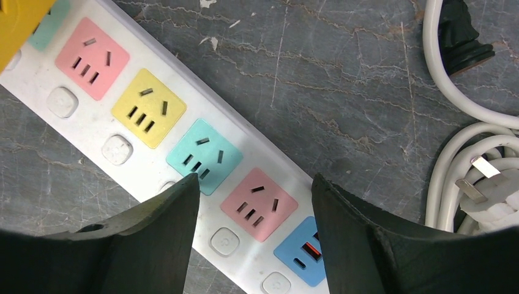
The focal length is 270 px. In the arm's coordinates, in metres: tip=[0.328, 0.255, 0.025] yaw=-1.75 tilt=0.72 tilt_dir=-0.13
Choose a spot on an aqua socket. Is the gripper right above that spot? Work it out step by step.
Aqua socket: at (205, 156)
Going straight down, the gripper lands at: (255, 177)
Gap right in the picture: about -0.028 m
Gap up in the picture: about 0.011 m
Picture right, in the arm's axes = (cos(yaw), sin(yaw)) = (cos(-1.75), sin(-1.75)) = (-0.178, -0.984)
Picture up, in the arm's axes = (-sin(yaw), cos(yaw)) = (0.984, -0.178)
Move = gap right * picture right + gap up * picture up = -0.028 * (-0.178, -0.984) + 0.011 * (0.984, -0.178) = (0.016, 0.026) m
Goal = tip + move = (0.328, 0.255) + (0.016, 0.026) = (0.344, 0.281) m
Distance to move = sqrt(0.016^2 + 0.026^2) = 0.031 m
Lined up (within 0.02 m)? 0.031 >= 0.02, so no
